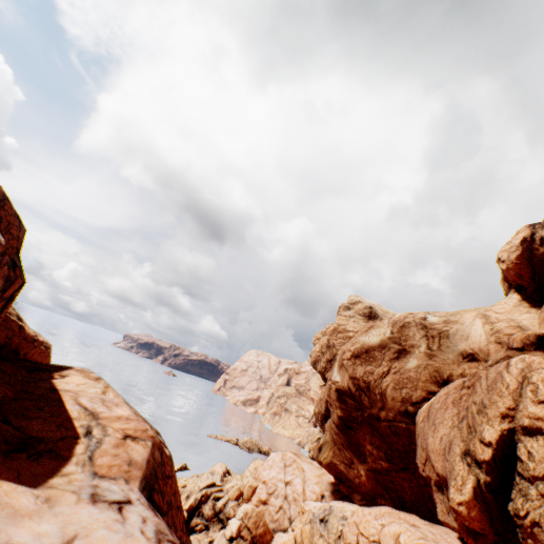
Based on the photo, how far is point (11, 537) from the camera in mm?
6363

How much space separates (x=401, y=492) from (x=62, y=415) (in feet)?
80.4

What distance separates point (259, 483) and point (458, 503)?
2911 cm

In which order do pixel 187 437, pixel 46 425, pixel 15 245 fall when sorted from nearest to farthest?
pixel 46 425 → pixel 15 245 → pixel 187 437

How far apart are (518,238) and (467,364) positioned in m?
8.27

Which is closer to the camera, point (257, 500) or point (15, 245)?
point (15, 245)

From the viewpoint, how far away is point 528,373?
12.9 meters

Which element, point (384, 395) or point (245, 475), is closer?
point (384, 395)

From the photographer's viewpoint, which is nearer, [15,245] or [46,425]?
[46,425]

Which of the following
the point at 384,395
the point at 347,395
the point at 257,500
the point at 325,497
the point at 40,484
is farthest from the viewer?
the point at 257,500

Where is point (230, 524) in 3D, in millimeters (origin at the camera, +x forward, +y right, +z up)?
(29829, -3845, -23518)

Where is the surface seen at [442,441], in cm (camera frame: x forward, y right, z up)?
(1664, 836, -843)

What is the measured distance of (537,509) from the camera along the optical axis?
11.5m

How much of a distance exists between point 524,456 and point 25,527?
15278mm

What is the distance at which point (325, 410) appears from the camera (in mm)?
30493

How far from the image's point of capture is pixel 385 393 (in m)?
24.2

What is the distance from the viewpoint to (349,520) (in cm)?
2503

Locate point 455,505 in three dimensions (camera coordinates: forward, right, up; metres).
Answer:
(12.85, 6.99, -9.02)

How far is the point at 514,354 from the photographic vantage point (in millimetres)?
16968

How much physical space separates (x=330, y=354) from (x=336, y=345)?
230 centimetres

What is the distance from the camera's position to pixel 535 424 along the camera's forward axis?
1197 cm

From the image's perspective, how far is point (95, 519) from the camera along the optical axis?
8.07 metres

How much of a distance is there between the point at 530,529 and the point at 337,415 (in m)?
16.2
